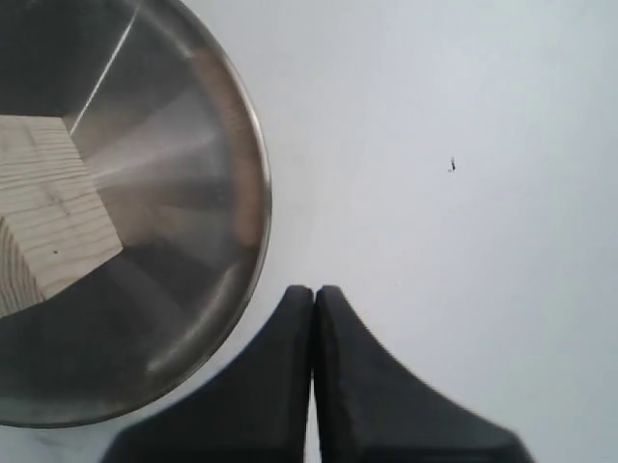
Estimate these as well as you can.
distance from camera to the spot at column 351, row 141, in inches? 10.3 inches
I'd like the distance from the camera to the spot at column 350, row 44. I need it in inches. 10.0 inches
is the spot at column 531, row 135 behind the spot at column 298, row 364 depth-wise yes
Could you estimate how far the spot at column 344, row 405 is from the camera, in inches? 2.5 inches
Say the depth of the spot at column 376, row 280. I need it in inches. 10.9 inches
Quick sanity check: the spot at column 307, row 79 more than 20 inches out from the camera? no
